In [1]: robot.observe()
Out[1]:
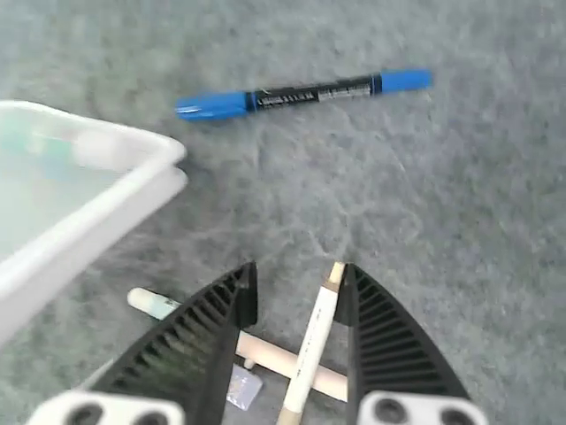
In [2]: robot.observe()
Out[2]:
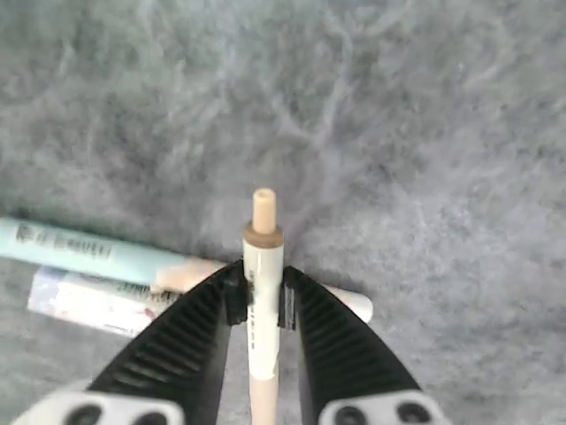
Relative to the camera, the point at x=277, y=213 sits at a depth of 5.0 in.
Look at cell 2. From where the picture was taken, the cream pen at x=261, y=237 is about 4.6 in away.
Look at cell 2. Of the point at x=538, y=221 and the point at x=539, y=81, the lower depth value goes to the point at x=539, y=81.
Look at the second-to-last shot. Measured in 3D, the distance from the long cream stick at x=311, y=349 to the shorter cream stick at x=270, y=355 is 1.2 in.
